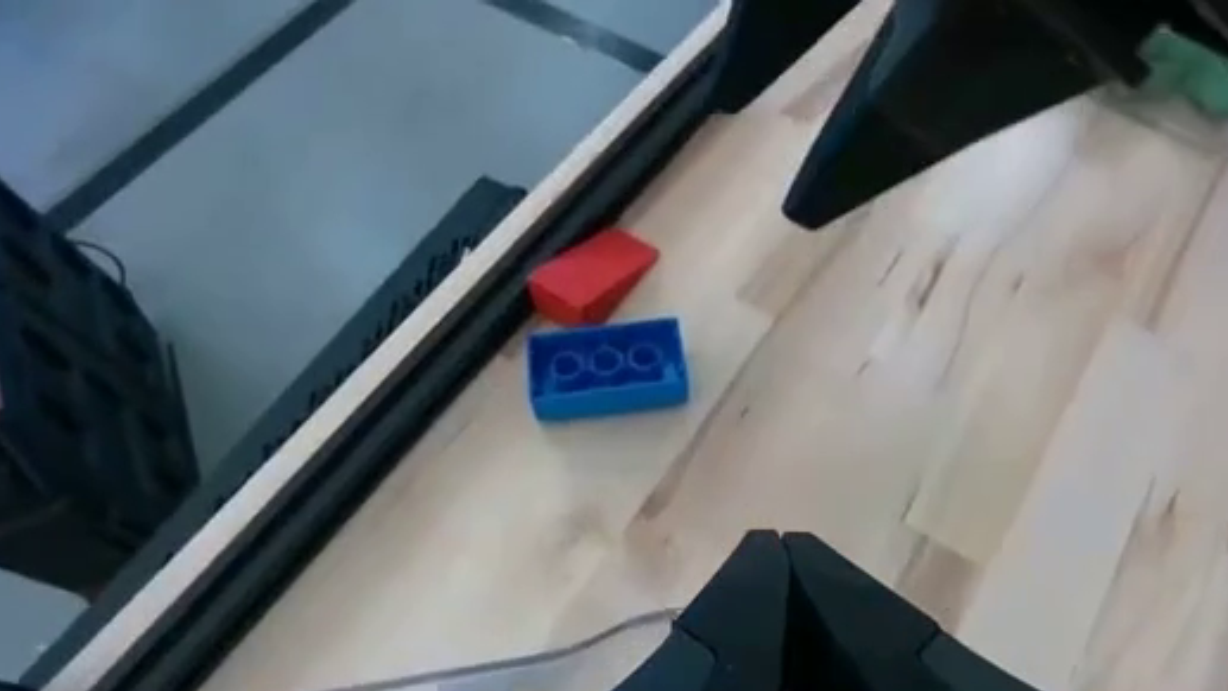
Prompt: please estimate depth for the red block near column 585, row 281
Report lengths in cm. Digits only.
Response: 33.6

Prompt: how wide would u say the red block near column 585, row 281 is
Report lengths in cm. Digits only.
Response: 3.2

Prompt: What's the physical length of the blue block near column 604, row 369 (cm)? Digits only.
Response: 6.6

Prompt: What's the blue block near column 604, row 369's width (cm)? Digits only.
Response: 3.8

